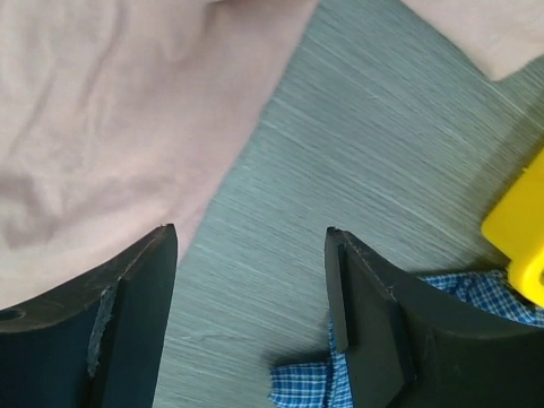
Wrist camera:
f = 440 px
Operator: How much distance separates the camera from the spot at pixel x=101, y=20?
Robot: Estimated at 20.8 cm.
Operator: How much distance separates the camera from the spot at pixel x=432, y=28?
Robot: Estimated at 24.6 cm.
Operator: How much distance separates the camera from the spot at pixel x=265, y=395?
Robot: Estimated at 33.2 cm.
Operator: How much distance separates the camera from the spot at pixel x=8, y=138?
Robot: Estimated at 22.0 cm.
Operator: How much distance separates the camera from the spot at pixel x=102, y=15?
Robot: Estimated at 20.7 cm.
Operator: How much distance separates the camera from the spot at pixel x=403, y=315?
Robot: Estimated at 7.9 cm.
